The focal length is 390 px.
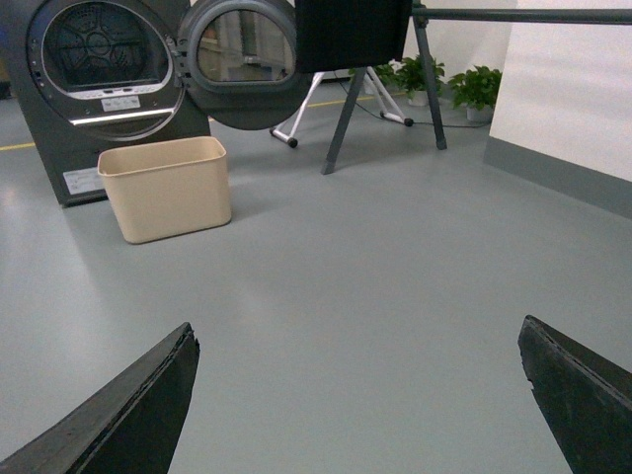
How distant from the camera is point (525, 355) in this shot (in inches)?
3.91

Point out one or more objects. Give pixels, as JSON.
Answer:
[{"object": "hamper", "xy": [167, 188]}, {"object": "hanger legs", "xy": [346, 118]}]

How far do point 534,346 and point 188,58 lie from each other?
144.5 cm

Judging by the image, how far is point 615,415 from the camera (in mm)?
71

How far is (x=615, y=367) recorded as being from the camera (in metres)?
0.080

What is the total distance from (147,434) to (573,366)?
3.43 inches

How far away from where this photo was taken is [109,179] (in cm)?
107.8

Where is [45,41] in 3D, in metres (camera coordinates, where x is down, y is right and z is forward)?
(-0.613, -0.829, 1.194)

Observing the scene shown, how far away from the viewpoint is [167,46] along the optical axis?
1298 millimetres

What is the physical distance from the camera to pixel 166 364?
0.272 ft

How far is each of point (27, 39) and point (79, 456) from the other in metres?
1.473

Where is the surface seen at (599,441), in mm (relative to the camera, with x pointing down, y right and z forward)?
(39, 55, 75)

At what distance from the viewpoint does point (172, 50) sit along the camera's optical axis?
1308 millimetres

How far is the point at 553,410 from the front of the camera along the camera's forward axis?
3.43 inches

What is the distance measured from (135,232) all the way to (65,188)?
0.413m
